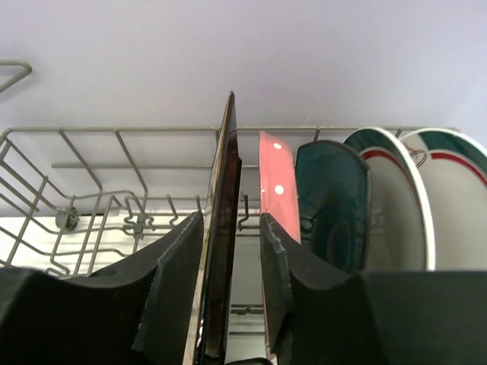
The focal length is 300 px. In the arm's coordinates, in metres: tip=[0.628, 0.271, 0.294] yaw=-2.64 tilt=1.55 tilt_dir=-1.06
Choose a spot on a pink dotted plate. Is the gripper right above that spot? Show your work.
Pink dotted plate: pixel (278, 190)
Spot straight below the gripper: (248, 331)
Gap right in the image ≈ 0.027 m
Gap up in the image ≈ 0.041 m
Image right, in the arm's axes = (cos(yaw), sin(yaw)) = (cos(-2.64), sin(-2.64)) = (-0.877, -0.481)
Image up, in the arm's axes = (-sin(yaw), cos(yaw)) = (0.481, -0.877)
Move = gap right × image right + gap up × image up = 0.027 × (-0.877, -0.481) + 0.041 × (0.481, -0.877) = (-0.004, -0.049) m
Target = tip + move = (0.628, 0.271) + (-0.004, -0.049) = (0.624, 0.222) m
Distance to move = √((-0.004)² + (-0.049)²) = 0.049 m
Lined up (within 0.02 m)? 0.049 ≥ 0.02, so no
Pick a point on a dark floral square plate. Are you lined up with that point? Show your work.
Dark floral square plate: pixel (224, 229)
Spot straight below the gripper: (248, 331)
Gap right in the image ≈ -0.007 m
Gap up in the image ≈ 0.012 m
Image right, in the arm's axes = (cos(yaw), sin(yaw)) = (cos(-2.64), sin(-2.64)) = (-0.877, -0.481)
Image up, in the arm's axes = (-sin(yaw), cos(yaw)) = (0.481, -0.877)
Move = gap right × image right + gap up × image up = -0.007 × (-0.877, -0.481) + 0.012 × (0.481, -0.877) = (0.012, -0.007) m
Target = tip + move = (0.628, 0.271) + (0.012, -0.007) = (0.640, 0.264) m
Distance to move = √(0.012² + (-0.007)²) = 0.014 m
Lined up (within 0.02 m)? 0.014 < 0.02, so yes
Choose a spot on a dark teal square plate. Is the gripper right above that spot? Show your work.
Dark teal square plate: pixel (335, 205)
Spot straight below the gripper: (248, 331)
Gap right in the image ≈ 0.077 m
Gap up in the image ≈ 0.058 m
Image right, in the arm's axes = (cos(yaw), sin(yaw)) = (cos(-2.64), sin(-2.64)) = (-0.877, -0.481)
Image up, in the arm's axes = (-sin(yaw), cos(yaw)) = (0.481, -0.877)
Move = gap right × image right + gap up × image up = 0.077 × (-0.877, -0.481) + 0.058 × (0.481, -0.877) = (-0.040, -0.088) m
Target = tip + move = (0.628, 0.271) + (-0.040, -0.088) = (0.588, 0.183) m
Distance to move = √((-0.040)² + (-0.088)²) = 0.097 m
Lined up (within 0.02 m)? 0.097 ≥ 0.02, so no
